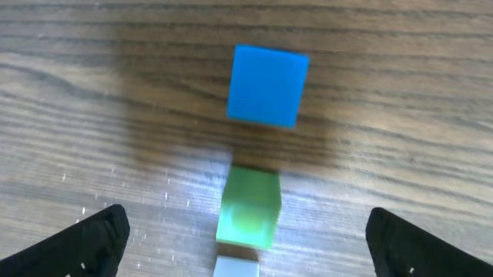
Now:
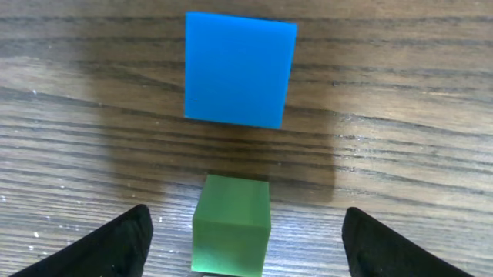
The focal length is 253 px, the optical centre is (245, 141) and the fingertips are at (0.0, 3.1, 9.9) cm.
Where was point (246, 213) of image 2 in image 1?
[262, 199]
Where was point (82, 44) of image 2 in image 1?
[148, 60]
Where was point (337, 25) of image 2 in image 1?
[338, 57]
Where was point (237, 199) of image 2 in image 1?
[255, 188]
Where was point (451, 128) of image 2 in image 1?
[425, 138]
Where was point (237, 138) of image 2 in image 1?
[257, 138]
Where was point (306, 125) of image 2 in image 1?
[312, 130]
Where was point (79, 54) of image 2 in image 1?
[145, 67]
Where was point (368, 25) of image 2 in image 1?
[360, 57]
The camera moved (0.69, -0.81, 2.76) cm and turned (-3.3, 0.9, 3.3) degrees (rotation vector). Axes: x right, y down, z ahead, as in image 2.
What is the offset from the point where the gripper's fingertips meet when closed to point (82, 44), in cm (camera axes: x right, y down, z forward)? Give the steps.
In image 1: (148, 60)
Lens distortion: small
Without the rotation = (148, 60) rotated by (3.3, -0.9, -3.3) degrees = (136, 49)
Shift in x = 136 - 82 = 54 px
Pixels from centre = 136 - 245 = -109 px
Depth = (focal length * move right - pixels from centre * move ahead) / shift = (253 * 0.69 - (-109) * 2.76) / 54 = (174.57 - (-300.84)) / 54 = 475.41 / 54 = 8.8 cm
Right of the camera = (x - centre x) * depth / focal length = (82 - 245) * 8.8 / 253 = -5.7 cm
Down from the camera = (y - centre y) * depth / focal length = (44 - 141) * 8.8 / 253 = -3.4 cm
From the fingertips = (right, down, depth) - fingertips = (-5.7, -3.4, 8.8) - (0.0, 3.1, 9.9) = (-5.7, -6.5, -1.1) cm
Would closing now pinch that exact spot? no
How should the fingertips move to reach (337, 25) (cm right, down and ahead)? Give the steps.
In image 1: (338, 57)
Lens distortion: small
Without the rotation = (338, 57) rotated by (3.3, -0.9, -3.3) degrees = (330, 36)
Shift in y = 36 - 25 = 11 px
Pixels from centre = 36 - 141 = -105 px
Depth = (focal length * move down - pixels from centre * move ahead) / shift = (253 * (-0.81) - (-105) * 2.76) / 11 = (-204.93 - (-289.8)) / 11 = 84.87 / 11 = 7.7 cm
Right of the camera = (x - centre x) * depth / focal length = (337 - 245) * 7.7 / 253 = 2.8 cm
Down from the camera = (y - centre y) * depth / focal length = (25 - 141) * 7.7 / 253 = -3.5 cm
From the fingertips = (right, down, depth) - fingertips = (2.8, -3.5, 7.7) - (0.0, 3.1, 9.9) = (2.8, -6.6, -2.2) cm
Would closing now pinch that exact spot? no
